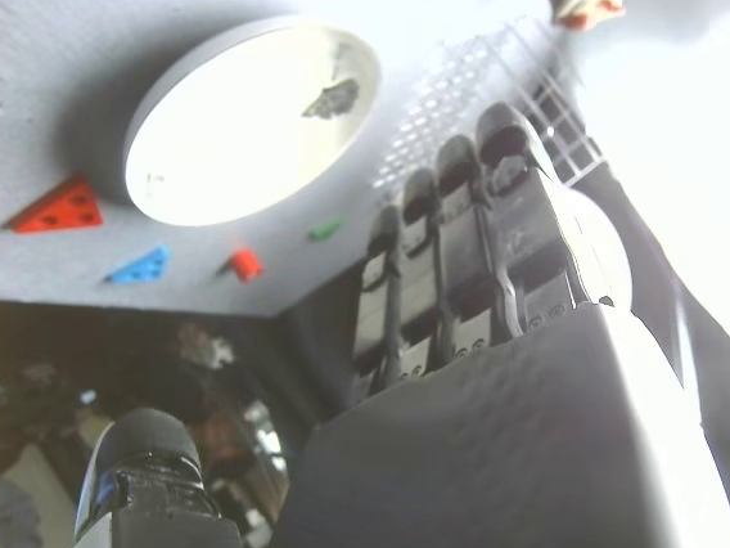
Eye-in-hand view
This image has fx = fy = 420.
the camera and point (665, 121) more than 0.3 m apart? yes
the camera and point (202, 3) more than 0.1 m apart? yes
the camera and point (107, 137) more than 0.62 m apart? no
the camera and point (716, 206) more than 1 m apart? no
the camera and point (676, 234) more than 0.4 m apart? yes
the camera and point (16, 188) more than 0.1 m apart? yes
